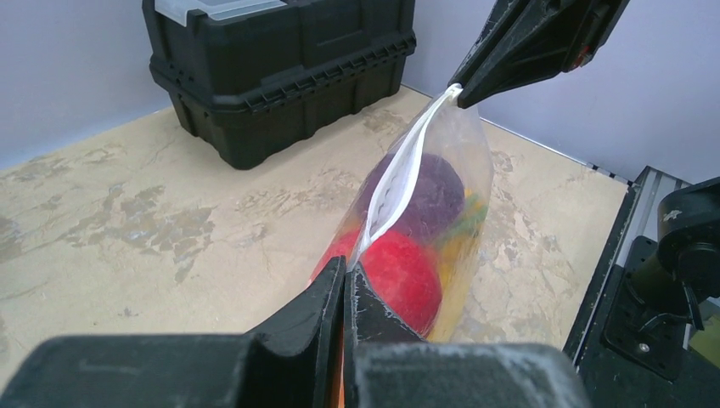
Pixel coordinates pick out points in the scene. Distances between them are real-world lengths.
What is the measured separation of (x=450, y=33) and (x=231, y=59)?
473 millimetres

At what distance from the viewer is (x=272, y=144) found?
1.816 feet

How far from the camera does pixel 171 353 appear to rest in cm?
3.2

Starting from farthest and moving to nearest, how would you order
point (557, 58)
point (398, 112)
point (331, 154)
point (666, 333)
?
point (398, 112) > point (331, 154) > point (666, 333) > point (557, 58)

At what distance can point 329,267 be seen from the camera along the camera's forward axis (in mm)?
129

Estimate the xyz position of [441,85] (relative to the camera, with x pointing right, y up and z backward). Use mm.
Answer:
(166, 260, -793)

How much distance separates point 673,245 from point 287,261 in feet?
1.31

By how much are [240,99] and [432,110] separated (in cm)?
30.0

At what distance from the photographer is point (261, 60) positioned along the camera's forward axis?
1.504 ft

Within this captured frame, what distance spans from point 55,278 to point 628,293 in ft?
2.13

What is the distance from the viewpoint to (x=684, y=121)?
565 mm

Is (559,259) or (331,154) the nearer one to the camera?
(559,259)

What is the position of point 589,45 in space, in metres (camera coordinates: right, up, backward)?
(0.155, 0.110, -0.250)

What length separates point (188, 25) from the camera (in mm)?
415

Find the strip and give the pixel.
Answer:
(400, 178)

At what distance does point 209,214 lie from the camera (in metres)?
0.48

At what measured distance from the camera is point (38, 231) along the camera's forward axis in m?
0.43

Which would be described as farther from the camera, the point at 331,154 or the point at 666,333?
the point at 331,154
